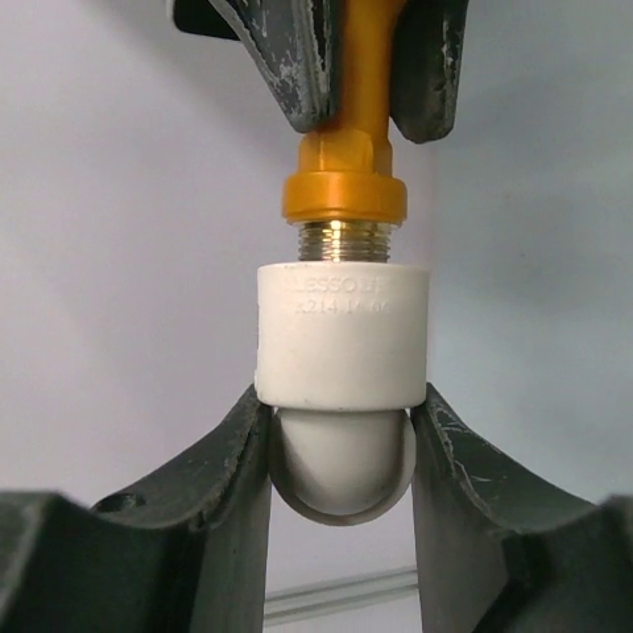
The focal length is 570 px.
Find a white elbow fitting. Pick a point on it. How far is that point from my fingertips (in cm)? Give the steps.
Where the fingertips would meet: at (348, 385), depth ≈ 14.9 cm
White elbow fitting: at (343, 309), depth ≈ 11.1 cm
Ahead = object depth - fingertip depth = 11.1 - 14.9 = -3.8 cm
Right of the fingertips ≈ 0.0 cm
Down from the fingertips ≈ -1.9 cm
Total distance = sqrt(ahead^2 + right^2 + down^2) = sqrt((-3.8)^2 + 0.0^2 + (-1.9)^2) = 4.2 cm
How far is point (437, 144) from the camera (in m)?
0.751
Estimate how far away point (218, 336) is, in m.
0.731
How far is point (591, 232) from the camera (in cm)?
48.1
